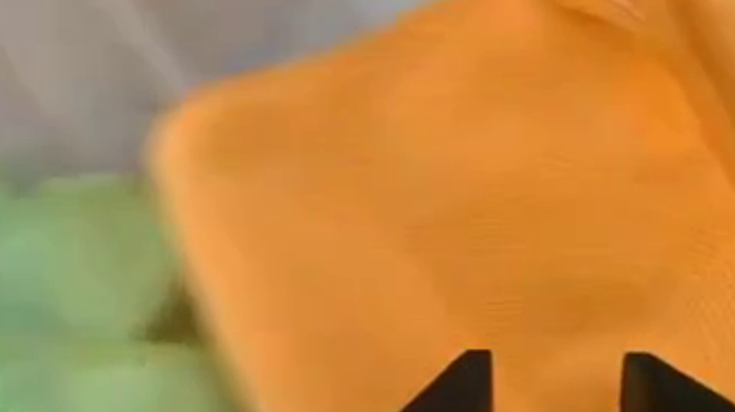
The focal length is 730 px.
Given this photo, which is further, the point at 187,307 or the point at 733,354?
the point at 187,307

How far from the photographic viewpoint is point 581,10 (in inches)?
6.71

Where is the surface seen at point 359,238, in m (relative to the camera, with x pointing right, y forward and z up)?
(-0.001, 0.164, -0.007)

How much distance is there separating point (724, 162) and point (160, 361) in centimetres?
14.0

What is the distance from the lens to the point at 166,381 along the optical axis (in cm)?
17.7

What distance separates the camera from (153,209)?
7.62 inches

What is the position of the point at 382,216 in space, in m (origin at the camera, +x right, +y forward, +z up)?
(0.004, 0.166, -0.002)

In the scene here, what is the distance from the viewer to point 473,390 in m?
0.090

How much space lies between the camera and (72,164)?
0.234m

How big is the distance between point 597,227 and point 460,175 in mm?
33

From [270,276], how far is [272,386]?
2.3 cm

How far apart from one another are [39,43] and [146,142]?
0.046 metres

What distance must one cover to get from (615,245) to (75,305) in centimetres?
13.2

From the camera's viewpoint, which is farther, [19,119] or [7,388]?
[19,119]

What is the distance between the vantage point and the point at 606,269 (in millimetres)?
159

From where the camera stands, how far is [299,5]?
0.214 m

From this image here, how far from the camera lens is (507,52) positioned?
6.75 inches

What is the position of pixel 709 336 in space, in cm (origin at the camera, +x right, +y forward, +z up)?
(7.6, 15.2, -2.9)

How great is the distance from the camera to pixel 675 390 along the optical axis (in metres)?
0.086

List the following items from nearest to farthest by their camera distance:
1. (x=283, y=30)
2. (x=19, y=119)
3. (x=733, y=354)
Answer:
1. (x=733, y=354)
2. (x=283, y=30)
3. (x=19, y=119)

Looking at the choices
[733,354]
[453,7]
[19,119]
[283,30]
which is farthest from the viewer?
[19,119]

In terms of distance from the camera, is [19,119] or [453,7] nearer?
[453,7]

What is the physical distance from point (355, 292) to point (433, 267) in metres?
0.018
